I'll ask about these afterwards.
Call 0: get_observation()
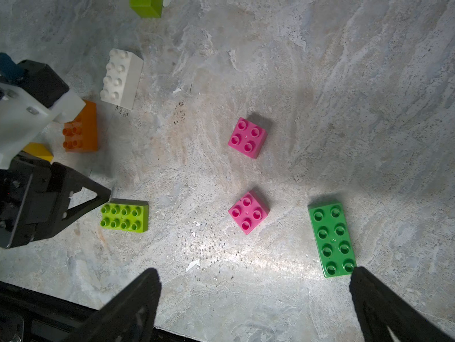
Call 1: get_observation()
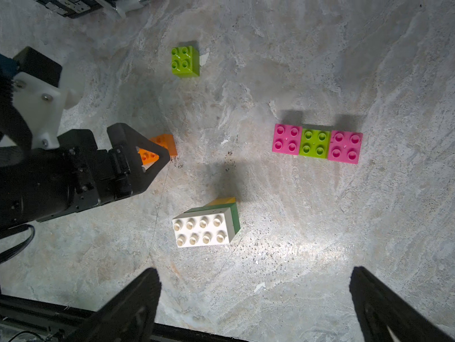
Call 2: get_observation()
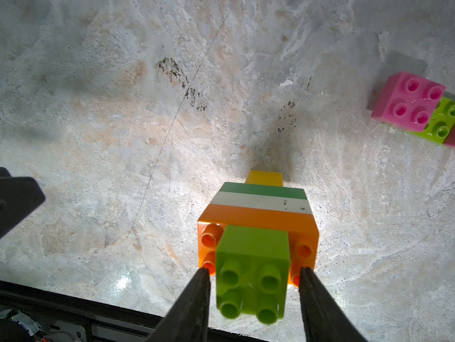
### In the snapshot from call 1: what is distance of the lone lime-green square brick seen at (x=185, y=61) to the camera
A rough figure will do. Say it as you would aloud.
twenty-five centimetres

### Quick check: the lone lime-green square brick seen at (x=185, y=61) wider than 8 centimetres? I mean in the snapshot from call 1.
no

